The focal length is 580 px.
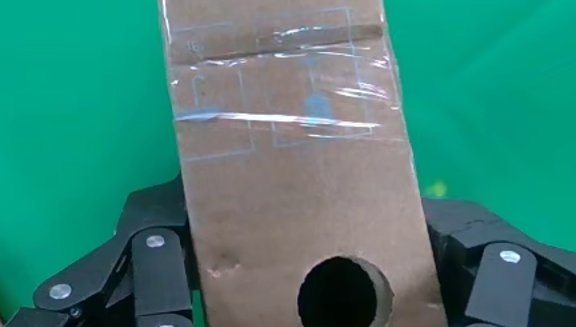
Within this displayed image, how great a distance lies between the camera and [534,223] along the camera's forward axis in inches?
16.46

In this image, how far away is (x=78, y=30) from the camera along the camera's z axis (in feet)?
1.25

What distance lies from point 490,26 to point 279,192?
34.0 centimetres

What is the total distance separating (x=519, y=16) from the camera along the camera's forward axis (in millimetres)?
428

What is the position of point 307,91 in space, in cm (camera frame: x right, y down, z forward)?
(0.4, -1.7, 13.8)

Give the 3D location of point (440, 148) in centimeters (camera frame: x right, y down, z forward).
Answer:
(10.4, -1.0, 41.2)

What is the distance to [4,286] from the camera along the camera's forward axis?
0.36m

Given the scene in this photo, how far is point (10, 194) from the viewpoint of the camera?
36.7 centimetres

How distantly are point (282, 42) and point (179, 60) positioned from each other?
0.081 ft

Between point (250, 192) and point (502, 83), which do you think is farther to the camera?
point (502, 83)

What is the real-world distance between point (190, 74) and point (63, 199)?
271mm

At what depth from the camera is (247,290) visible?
0.13 metres

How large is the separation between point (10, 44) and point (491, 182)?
0.34 m

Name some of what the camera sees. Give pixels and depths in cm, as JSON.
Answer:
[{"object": "box", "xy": [279, 140], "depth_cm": 13.6}]

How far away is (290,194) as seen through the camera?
0.442ft

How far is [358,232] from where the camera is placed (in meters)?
0.14

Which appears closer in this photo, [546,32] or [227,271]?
[227,271]

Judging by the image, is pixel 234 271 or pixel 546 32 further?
pixel 546 32
